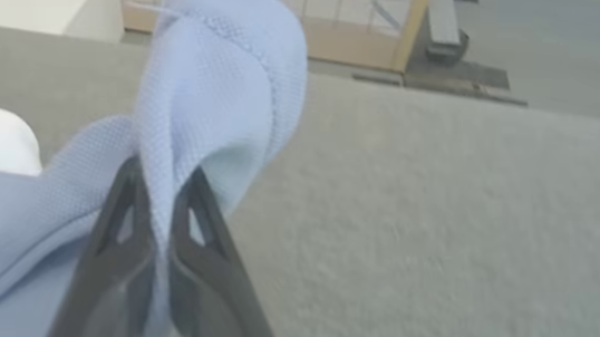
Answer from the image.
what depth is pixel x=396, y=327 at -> 26 cm
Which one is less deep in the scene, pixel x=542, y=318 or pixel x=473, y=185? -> Pixel x=542, y=318
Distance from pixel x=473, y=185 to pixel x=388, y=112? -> 6 cm
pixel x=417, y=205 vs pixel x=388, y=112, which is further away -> Pixel x=388, y=112
